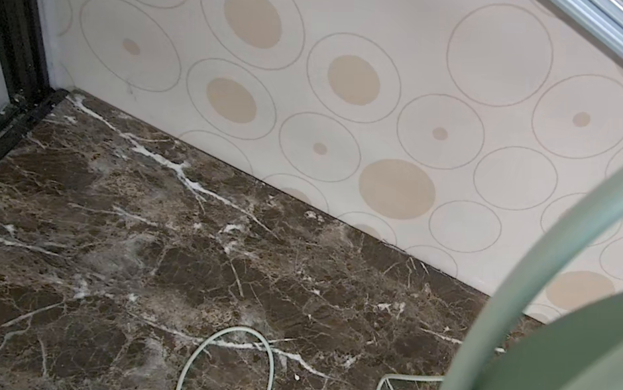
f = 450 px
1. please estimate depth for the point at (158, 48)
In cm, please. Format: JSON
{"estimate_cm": 56.8}
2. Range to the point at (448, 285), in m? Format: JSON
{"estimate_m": 0.656}
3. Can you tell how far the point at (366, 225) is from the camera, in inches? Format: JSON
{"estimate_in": 25.9}
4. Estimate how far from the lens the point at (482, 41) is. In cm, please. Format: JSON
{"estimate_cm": 41.6}
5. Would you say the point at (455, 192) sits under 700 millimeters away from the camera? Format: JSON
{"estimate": true}
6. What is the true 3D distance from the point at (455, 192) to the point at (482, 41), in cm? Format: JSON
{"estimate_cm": 20.1}
